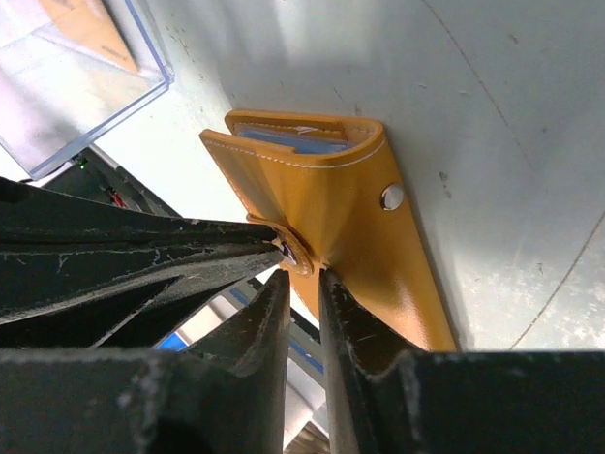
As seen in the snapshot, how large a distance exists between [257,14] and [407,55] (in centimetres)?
4.3

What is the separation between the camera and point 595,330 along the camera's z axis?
9.0 cm

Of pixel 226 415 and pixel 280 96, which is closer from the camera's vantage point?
pixel 226 415

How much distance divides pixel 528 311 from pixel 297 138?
75 millimetres

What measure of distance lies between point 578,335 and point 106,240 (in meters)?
0.12

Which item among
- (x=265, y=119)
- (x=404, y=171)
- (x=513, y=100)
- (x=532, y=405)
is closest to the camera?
(x=532, y=405)

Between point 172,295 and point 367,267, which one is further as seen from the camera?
point 172,295

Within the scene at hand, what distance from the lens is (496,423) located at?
3.1cm

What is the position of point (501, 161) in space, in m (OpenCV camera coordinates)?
(0.038, -0.012, 0.078)

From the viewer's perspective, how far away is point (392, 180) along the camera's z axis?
101mm

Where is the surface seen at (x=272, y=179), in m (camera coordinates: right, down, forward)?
(-0.009, -0.014, 0.121)

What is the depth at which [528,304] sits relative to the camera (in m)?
0.10

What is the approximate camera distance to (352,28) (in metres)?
0.08

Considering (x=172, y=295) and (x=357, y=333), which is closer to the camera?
(x=357, y=333)

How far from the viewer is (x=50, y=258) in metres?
0.11

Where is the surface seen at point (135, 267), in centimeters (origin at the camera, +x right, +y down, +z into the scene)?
(-4.6, 1.1, 11.5)

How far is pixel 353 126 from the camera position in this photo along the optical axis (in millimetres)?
100

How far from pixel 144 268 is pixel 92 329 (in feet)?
0.09

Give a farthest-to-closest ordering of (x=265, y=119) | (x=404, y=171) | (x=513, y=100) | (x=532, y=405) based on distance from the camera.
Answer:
(x=265, y=119) > (x=404, y=171) > (x=513, y=100) > (x=532, y=405)

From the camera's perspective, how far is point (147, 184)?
362 millimetres

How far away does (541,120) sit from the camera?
0.07 m

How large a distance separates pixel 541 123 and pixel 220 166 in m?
0.11
